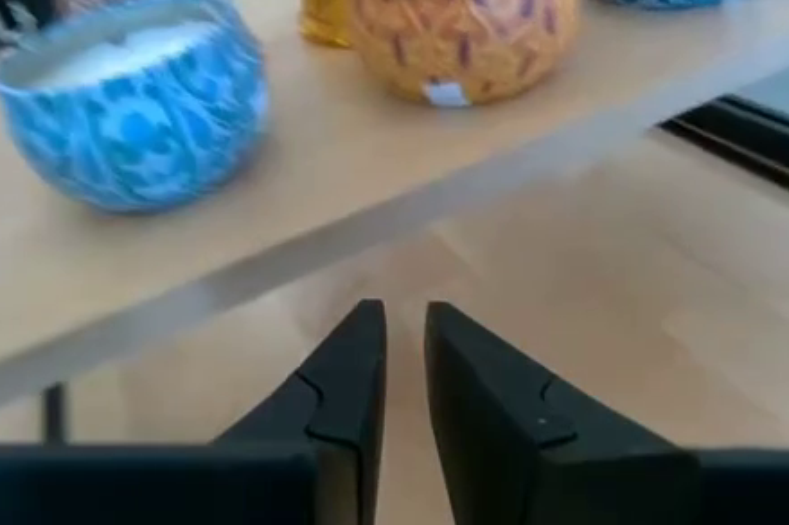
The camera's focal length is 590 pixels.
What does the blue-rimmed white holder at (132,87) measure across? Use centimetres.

Maybe 5.6 centimetres.

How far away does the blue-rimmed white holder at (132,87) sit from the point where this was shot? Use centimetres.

The blue-rimmed white holder at (132,87) sits about 11.7 centimetres away.

